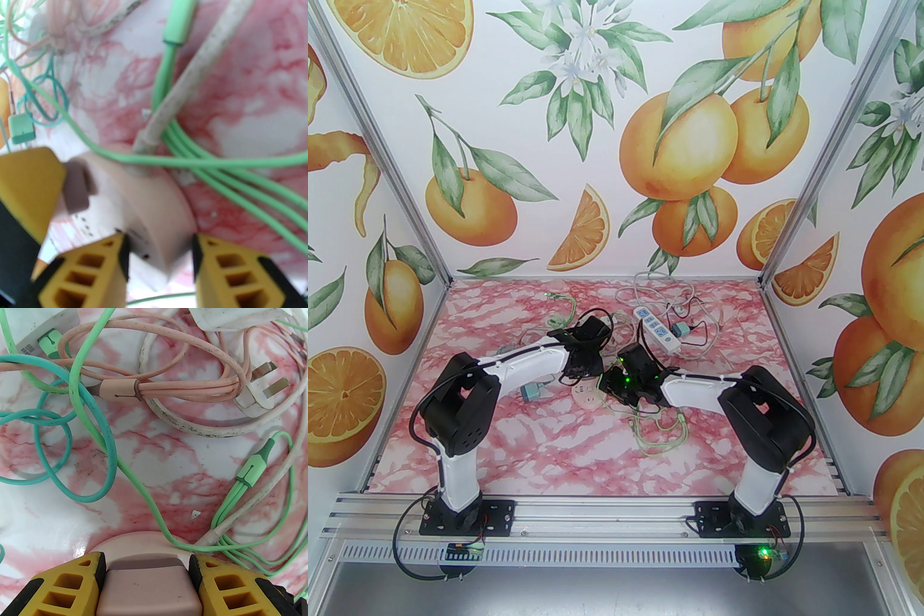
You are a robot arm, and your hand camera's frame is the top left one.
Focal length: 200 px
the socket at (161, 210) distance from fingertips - 2.1 centimetres
